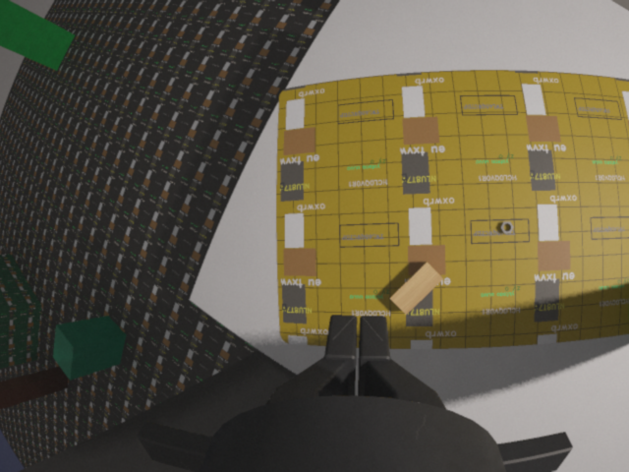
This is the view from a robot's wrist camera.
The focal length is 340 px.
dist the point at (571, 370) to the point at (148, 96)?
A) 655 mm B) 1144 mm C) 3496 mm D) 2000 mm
D
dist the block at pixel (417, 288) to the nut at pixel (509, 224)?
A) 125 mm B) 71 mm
A
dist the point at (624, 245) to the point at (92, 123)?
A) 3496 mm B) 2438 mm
B
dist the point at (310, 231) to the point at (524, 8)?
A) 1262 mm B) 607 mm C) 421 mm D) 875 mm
C
